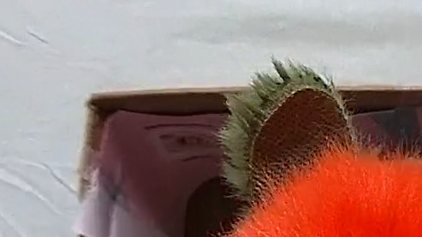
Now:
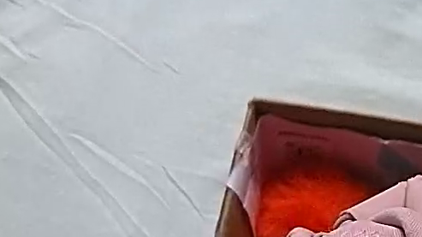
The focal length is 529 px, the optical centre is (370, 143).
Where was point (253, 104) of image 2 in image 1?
[94, 104]
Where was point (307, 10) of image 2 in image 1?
out of view
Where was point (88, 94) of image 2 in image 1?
out of view
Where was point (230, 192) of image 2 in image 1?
out of view
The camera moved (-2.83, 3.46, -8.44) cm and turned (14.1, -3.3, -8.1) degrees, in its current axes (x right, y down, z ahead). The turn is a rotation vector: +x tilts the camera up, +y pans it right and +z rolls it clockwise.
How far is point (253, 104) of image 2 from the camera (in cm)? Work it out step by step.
Match in image 1: (94, 104)
Lens distortion: too large to triangulate
Depth ≈ 25.6 cm
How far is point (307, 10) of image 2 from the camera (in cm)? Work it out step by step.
Match in image 1: out of view, so can't triangulate
Depth ≈ 41.5 cm
